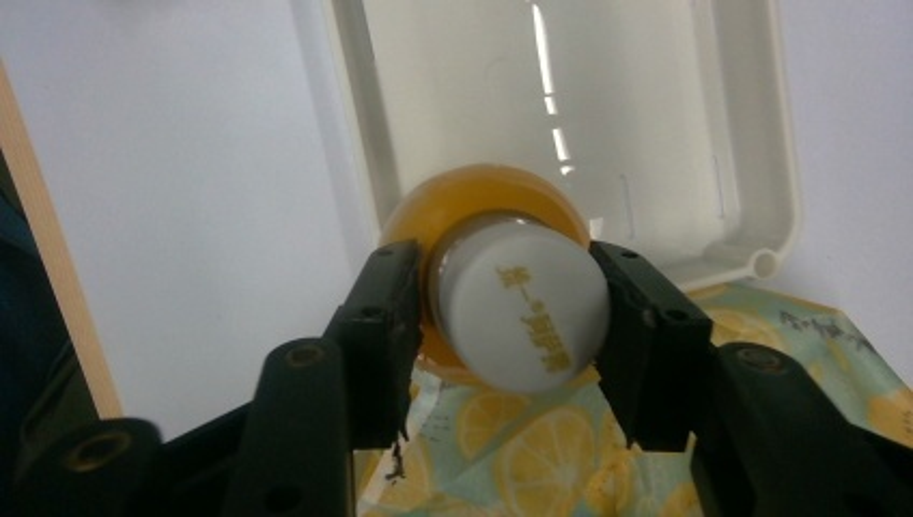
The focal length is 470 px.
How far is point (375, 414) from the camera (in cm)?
7.7
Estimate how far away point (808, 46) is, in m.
0.261
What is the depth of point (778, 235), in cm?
23.6
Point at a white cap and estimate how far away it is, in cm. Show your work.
Position in the image: (522, 281)
Edges: (438, 305), (608, 305)
Size in the image = 608 − 438 = 170 px
Real size ≈ 3.2 cm
Distance = focal length × real size / size in the image = 470 × 3.2 / 170 = 8.8 cm
